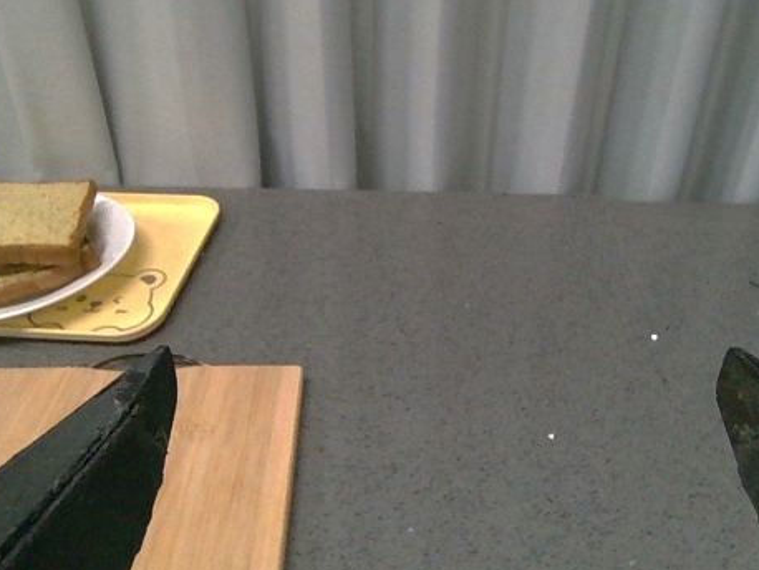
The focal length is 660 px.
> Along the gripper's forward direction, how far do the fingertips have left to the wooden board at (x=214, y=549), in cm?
13.9
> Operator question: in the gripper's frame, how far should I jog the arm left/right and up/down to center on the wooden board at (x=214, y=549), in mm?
left by 96, down by 261
